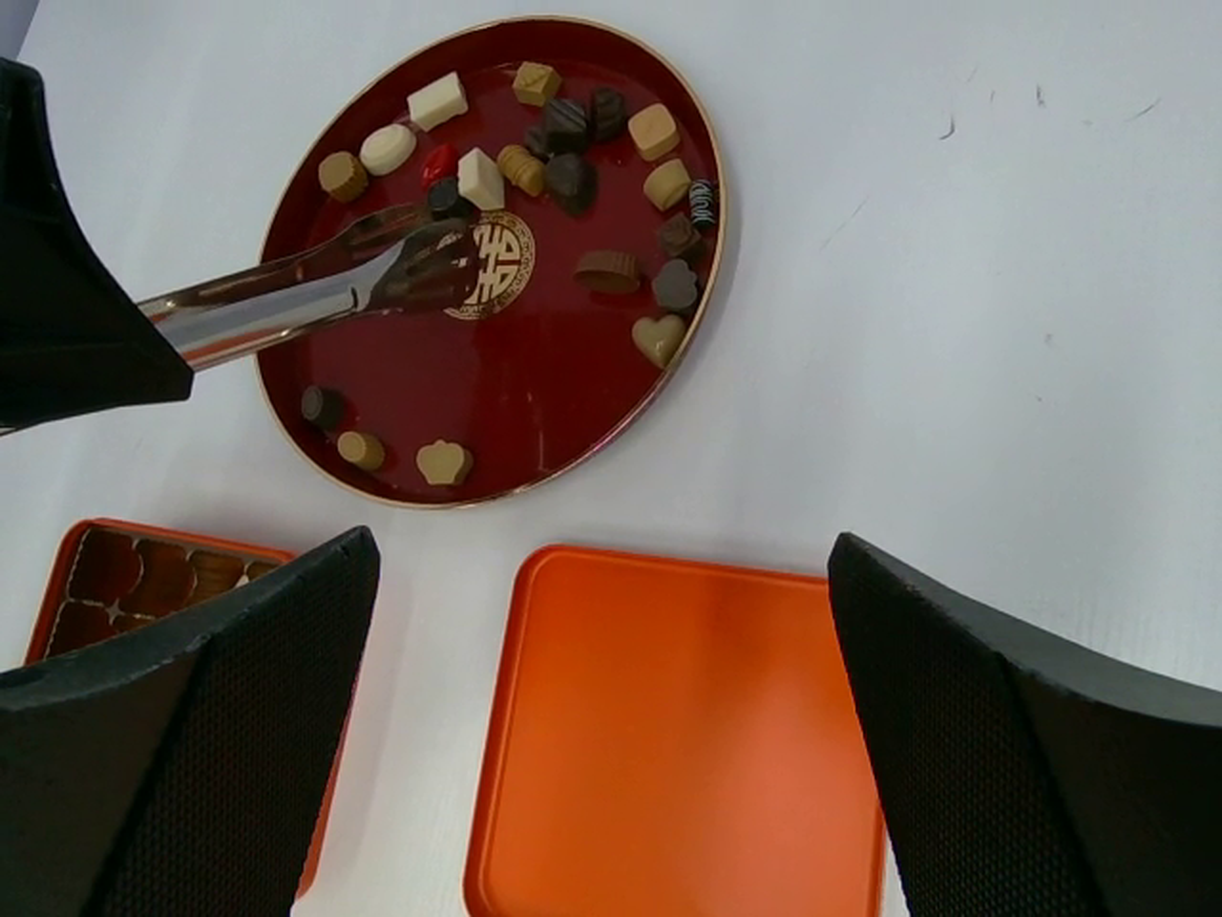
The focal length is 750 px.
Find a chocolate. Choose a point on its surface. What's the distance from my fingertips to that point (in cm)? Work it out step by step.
Where the fingertips would meet: pixel (599, 548), depth ~ 14.9 cm
Chocolate: pixel (659, 339), depth ~ 38.0 cm
Forward = object depth - fingertip depth = 38.0 - 14.9 = 23.1 cm
Right of the fingertips ~ 2.6 cm
Down from the fingertips ~ -7.8 cm
Straight-line distance = sqrt(forward**2 + right**2 + down**2) = sqrt(23.1**2 + 2.6**2 + (-7.8)**2) = 24.5 cm
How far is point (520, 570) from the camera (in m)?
0.384
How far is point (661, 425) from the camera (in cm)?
38.4
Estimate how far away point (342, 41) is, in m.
0.536
